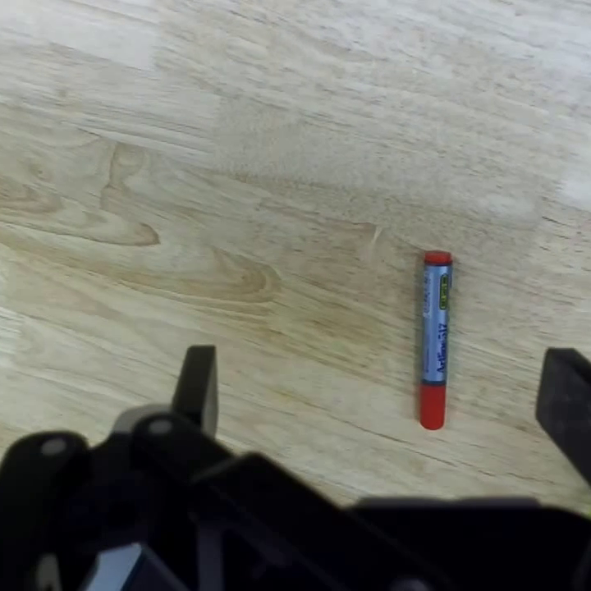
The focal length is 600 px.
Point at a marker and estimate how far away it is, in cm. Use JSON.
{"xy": [439, 259], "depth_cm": 40.0}
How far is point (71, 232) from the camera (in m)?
0.453
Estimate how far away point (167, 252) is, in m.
0.444
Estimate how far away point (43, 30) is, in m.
0.417
